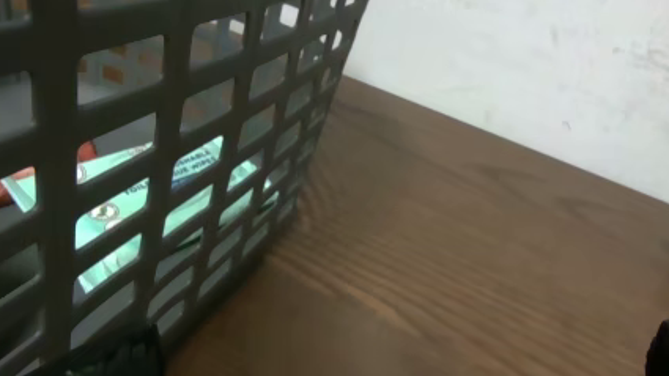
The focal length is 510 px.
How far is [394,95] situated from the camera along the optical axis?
0.63m

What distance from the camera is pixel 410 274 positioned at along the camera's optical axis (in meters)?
0.37

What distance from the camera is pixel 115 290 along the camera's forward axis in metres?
0.18

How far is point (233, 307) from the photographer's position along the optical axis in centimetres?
31.6

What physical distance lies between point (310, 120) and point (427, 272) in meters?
0.16

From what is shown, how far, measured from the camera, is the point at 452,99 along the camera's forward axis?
60.3cm

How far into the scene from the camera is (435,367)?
306mm

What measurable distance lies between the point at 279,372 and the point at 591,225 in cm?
33.6

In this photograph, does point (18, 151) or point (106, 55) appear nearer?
point (18, 151)

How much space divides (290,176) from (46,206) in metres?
0.17

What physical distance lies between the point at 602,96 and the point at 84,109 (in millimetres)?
542

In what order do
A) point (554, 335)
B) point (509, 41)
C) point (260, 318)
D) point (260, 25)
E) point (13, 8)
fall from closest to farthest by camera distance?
point (260, 25) → point (260, 318) → point (554, 335) → point (13, 8) → point (509, 41)

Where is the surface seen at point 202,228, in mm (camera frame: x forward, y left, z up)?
(218, 53, -16)

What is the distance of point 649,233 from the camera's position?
478 millimetres

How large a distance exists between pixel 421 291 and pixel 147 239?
222mm

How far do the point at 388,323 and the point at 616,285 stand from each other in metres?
0.21

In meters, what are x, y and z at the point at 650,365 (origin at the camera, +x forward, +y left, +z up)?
(0.090, -0.059, -0.034)

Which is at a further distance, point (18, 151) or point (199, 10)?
point (199, 10)

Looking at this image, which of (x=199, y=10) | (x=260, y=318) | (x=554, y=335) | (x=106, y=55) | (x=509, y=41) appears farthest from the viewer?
(x=509, y=41)

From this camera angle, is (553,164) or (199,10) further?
(553,164)

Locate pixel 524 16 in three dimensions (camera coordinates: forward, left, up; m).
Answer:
(0.526, -0.207, 0.186)

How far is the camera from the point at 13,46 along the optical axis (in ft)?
0.32

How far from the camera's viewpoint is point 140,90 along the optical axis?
0.444 ft
